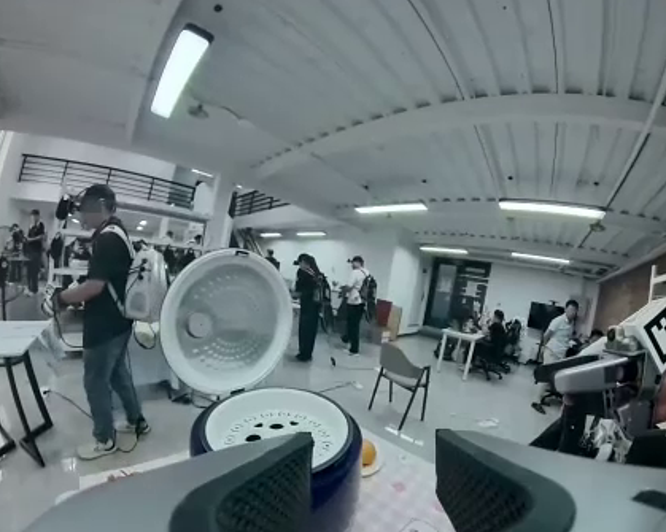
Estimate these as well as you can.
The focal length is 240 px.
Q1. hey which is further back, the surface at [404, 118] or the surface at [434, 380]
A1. The surface at [434, 380].

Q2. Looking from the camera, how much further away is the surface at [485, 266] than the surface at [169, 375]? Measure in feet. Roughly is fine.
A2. ~9 ft.

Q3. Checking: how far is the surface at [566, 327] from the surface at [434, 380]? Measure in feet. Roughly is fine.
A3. ~7 ft.

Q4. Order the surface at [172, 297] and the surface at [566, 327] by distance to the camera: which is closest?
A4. The surface at [172, 297].

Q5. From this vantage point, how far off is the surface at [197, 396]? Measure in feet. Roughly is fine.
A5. ~6 ft.

